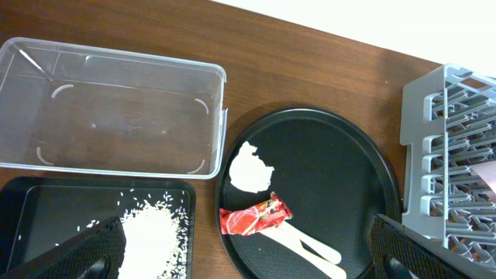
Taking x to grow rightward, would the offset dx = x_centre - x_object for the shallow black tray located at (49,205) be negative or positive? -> Positive
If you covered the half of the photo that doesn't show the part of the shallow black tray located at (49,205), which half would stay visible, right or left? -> Left
